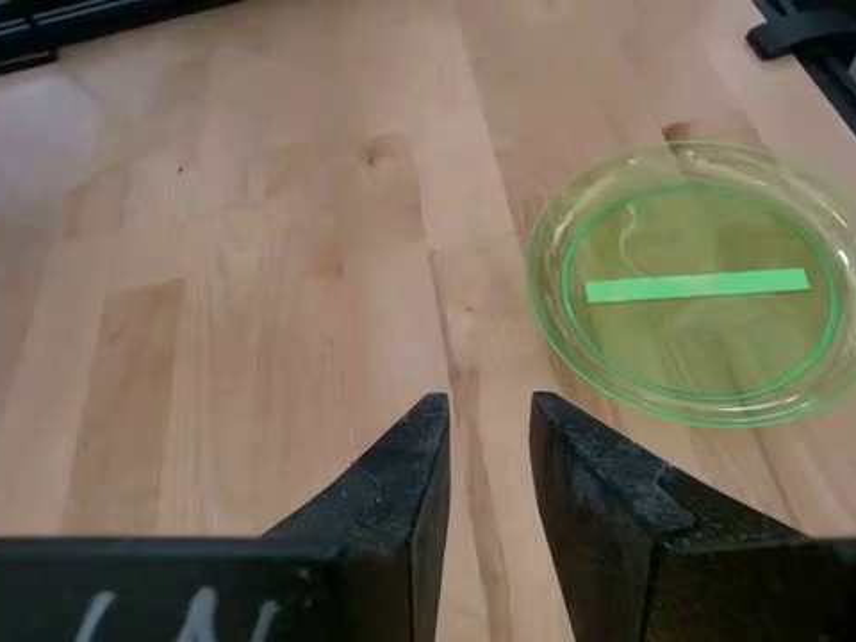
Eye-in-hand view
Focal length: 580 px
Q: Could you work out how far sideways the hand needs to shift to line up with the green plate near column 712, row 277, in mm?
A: right by 118
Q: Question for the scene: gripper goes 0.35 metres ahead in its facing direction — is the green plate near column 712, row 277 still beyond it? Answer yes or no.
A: no
